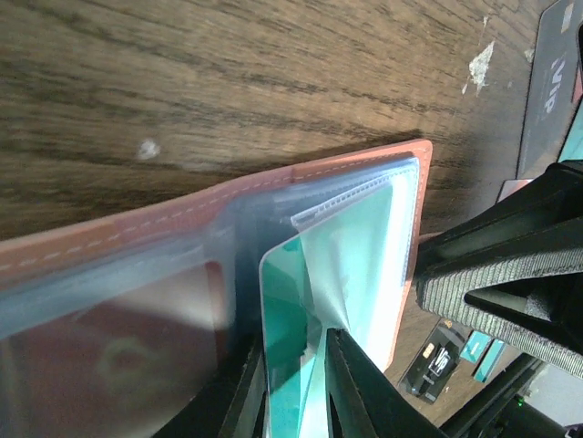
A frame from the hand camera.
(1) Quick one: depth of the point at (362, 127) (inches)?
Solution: 3.9
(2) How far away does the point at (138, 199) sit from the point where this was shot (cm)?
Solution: 6.7
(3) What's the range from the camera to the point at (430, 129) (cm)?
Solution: 12.3
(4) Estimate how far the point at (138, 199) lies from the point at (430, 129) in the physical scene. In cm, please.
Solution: 9.9
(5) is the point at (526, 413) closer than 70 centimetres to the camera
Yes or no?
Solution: Yes.
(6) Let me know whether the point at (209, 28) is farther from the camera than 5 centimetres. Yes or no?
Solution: Yes.
